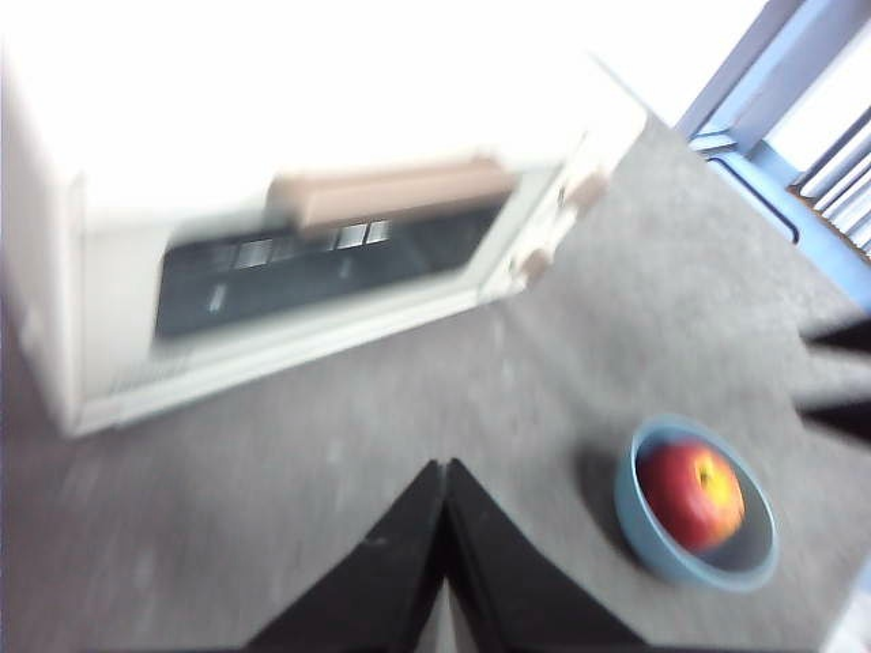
[request] As the wrist camera sees it, which direction, left or right, brings the gripper toward contact with the apple?
[reply] Right
[request] To place a caption next to the apple outside the gap between the apple and the gripper, should it sit to the right or left of the apple?
[reply] Right
